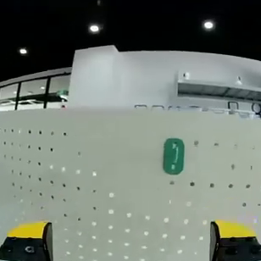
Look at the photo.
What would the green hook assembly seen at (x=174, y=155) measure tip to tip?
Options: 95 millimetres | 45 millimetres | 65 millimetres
45 millimetres
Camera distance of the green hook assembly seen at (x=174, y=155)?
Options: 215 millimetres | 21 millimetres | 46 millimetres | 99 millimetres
215 millimetres
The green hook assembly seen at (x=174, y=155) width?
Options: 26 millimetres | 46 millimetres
26 millimetres
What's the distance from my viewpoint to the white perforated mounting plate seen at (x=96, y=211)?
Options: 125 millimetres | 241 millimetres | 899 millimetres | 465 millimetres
241 millimetres
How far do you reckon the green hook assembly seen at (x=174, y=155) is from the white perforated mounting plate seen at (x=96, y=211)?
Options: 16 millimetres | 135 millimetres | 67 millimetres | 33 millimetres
135 millimetres
